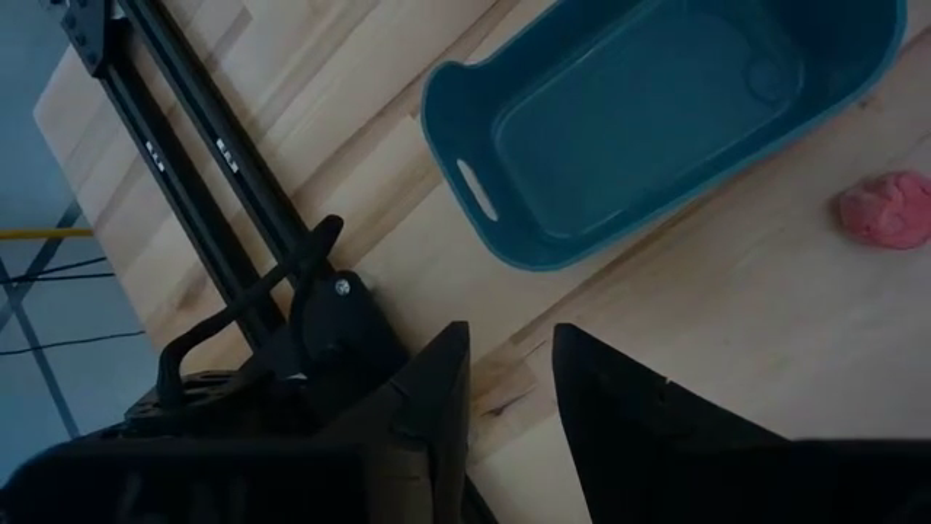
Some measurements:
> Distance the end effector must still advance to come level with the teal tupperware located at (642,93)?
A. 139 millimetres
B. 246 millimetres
A. 139 millimetres
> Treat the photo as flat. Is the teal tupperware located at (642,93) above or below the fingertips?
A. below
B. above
B. above
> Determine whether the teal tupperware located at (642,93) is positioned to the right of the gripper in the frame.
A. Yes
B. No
A. Yes
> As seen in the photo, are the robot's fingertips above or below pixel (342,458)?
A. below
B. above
B. above
